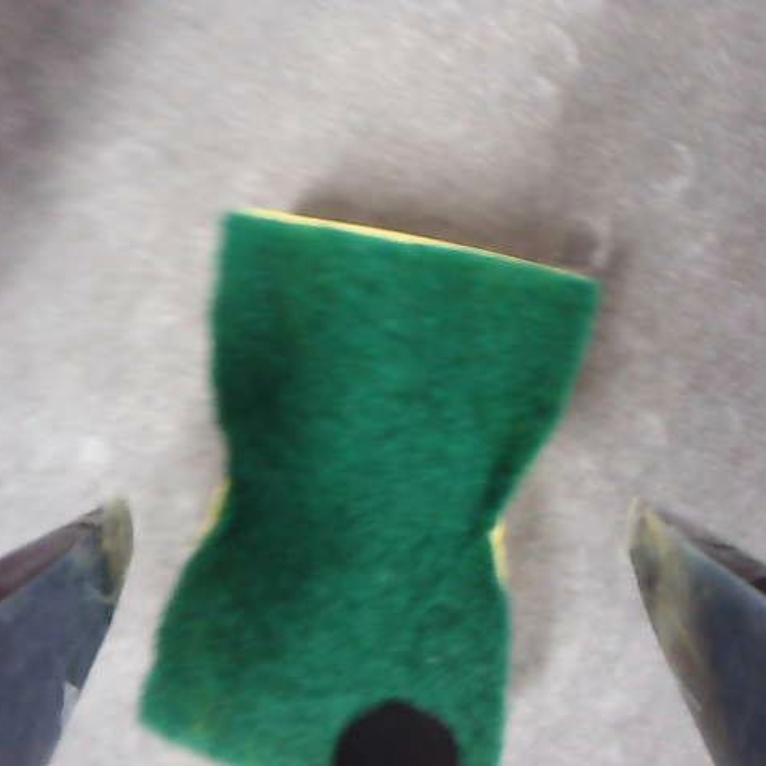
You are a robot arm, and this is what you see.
**If I'm the end effector, what's the offset to the sponge seen at (394,371) from my fingertips, in inches? Digits only. Use signs: + is right and down and forward.**
0.1, -1.1, 0.1

